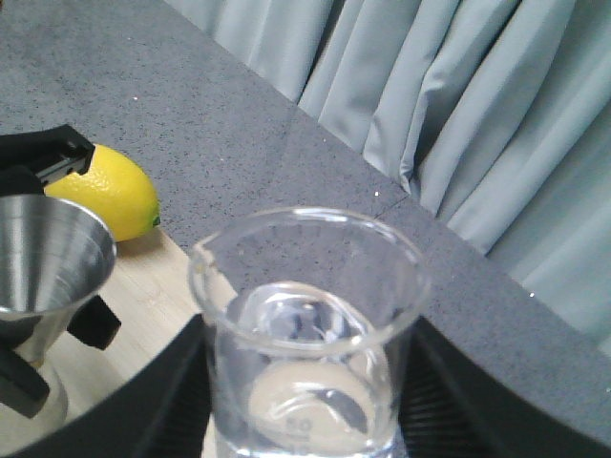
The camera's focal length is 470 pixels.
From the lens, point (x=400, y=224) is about 549 millimetres away.
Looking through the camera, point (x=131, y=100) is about 519 millimetres away.
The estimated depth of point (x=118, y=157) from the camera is 321 millimetres.
